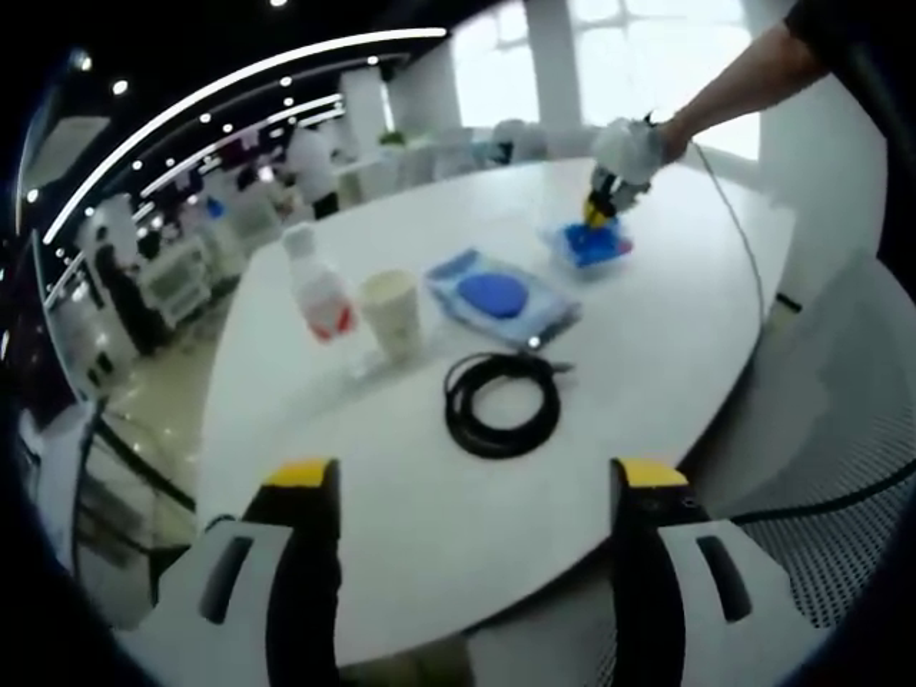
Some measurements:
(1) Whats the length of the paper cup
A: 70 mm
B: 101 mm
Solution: B
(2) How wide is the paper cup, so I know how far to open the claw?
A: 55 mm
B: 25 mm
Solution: A
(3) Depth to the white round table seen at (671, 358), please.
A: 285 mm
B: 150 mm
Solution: A
